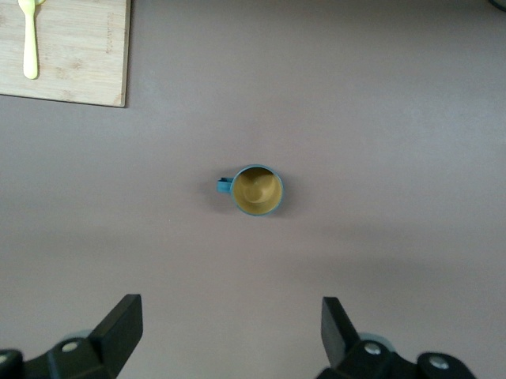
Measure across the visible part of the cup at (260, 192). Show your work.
Actual span ≈ 9.3 cm
Endpoints: (236, 173), (277, 206)
Span in the image = sqrt((277 - 236)^2 + (206 - 173)^2) = 53 px
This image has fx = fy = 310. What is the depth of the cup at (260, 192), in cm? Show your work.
Depth = focal length * actual span / span in the image = 310 * 9.3 / 53 = 54.4 cm
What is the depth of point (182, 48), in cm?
54.6
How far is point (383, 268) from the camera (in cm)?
59.7
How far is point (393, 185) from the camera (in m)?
0.576
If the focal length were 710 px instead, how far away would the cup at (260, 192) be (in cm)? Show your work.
Depth = focal length * actual span / span in the image = 710 * 9.3 / 53 = 124.6 cm
